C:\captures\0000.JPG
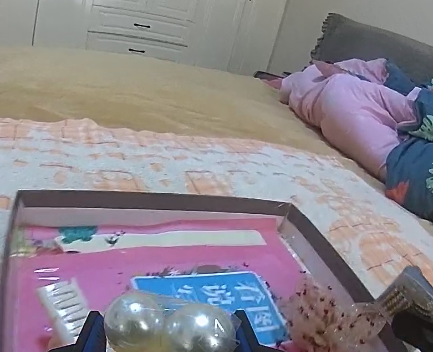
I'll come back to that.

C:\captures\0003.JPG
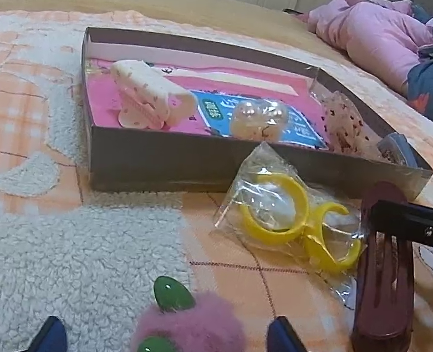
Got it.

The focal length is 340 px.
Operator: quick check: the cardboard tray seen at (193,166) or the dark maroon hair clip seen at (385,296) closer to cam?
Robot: dark maroon hair clip
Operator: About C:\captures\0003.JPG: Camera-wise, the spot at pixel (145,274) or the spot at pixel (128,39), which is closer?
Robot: spot at pixel (145,274)
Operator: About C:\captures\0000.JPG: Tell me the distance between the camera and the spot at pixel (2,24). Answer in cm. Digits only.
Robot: 192.5
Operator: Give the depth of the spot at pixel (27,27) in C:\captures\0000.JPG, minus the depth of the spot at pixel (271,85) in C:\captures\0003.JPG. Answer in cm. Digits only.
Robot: 161.8
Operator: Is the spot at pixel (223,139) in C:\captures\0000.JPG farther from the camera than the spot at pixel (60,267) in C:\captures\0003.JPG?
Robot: yes
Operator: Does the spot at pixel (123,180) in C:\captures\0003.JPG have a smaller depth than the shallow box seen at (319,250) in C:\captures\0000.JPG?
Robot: yes
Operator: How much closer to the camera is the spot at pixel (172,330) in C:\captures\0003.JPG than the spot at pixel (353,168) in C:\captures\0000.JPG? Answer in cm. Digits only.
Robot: 73.7
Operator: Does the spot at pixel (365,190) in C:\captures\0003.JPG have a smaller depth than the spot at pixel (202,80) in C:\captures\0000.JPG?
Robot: yes
